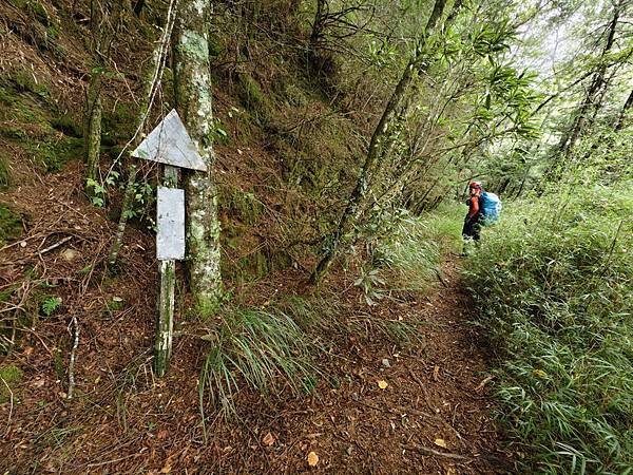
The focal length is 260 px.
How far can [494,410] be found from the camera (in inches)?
89.9

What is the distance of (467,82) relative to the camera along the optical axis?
338 centimetres

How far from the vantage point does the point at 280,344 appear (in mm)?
2504

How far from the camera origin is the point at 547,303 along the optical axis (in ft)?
9.00

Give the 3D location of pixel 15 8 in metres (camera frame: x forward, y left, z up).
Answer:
(2.43, 2.78, 2.11)

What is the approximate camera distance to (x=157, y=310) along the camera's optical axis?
2.10 m

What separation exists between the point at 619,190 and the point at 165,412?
18.8 feet

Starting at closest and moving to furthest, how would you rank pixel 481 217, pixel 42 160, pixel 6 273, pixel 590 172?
pixel 6 273
pixel 42 160
pixel 590 172
pixel 481 217

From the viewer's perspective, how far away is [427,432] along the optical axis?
2.15 meters

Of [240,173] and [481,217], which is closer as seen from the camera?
[240,173]

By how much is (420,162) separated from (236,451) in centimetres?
349

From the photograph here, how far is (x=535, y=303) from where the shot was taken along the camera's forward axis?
9.35 feet

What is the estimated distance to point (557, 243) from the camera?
10.7 ft

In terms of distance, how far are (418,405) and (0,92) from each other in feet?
14.7

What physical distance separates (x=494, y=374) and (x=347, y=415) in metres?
1.51

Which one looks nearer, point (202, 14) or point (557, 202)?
point (202, 14)

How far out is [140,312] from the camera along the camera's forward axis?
238 cm

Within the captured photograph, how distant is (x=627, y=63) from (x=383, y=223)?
670cm

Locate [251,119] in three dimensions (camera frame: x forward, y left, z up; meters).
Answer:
(4.21, 1.04, 1.88)

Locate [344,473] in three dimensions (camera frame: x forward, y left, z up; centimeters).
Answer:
(185, -20, -166)

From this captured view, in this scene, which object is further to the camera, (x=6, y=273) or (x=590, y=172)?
(x=590, y=172)

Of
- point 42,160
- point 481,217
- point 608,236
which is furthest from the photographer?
point 481,217

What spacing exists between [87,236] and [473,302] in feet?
14.6
